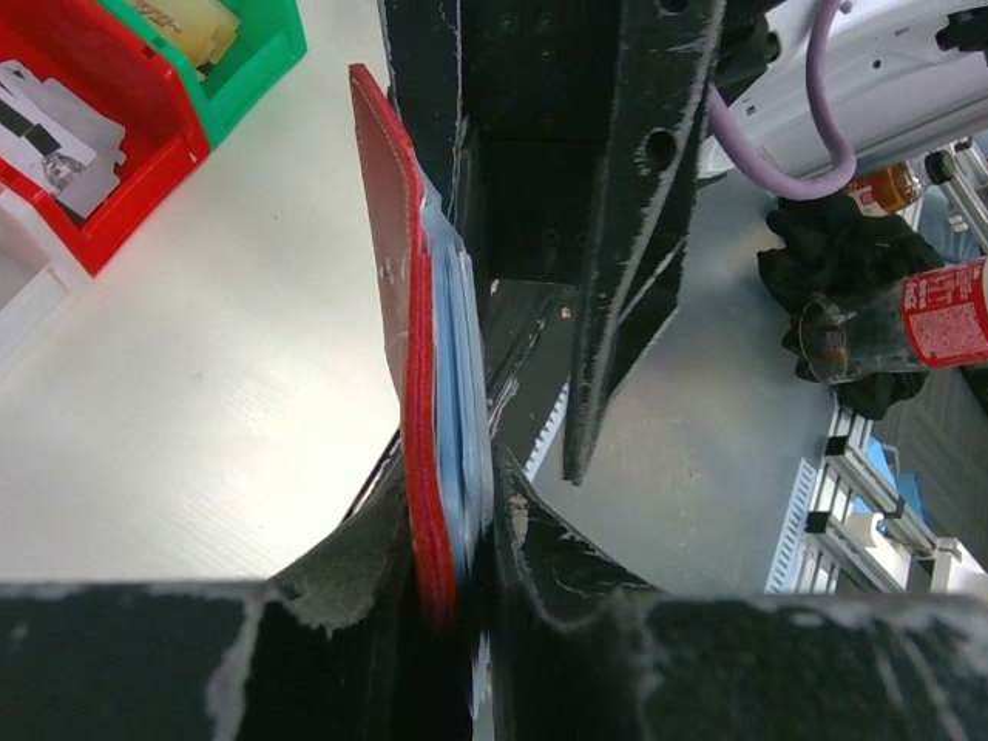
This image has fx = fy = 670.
Measured along the approach axis, the fingertips are short of the green bin at (266,53) by 40 cm.
